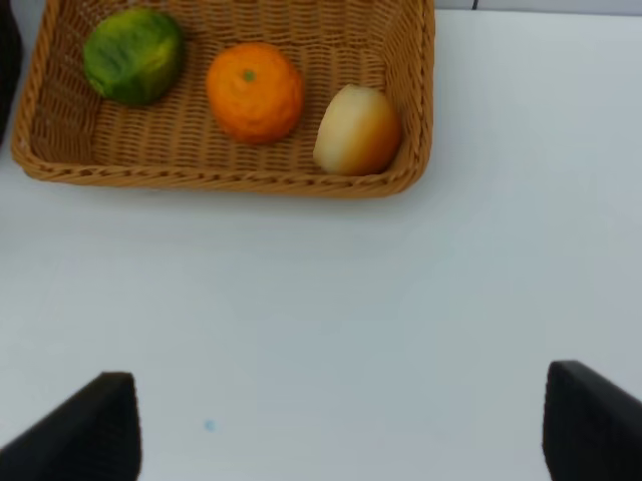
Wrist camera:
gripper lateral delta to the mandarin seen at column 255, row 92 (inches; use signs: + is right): -2.0
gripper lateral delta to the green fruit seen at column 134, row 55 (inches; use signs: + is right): -5.5
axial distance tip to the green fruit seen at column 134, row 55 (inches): 14.7
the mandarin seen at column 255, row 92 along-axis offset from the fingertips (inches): 13.7
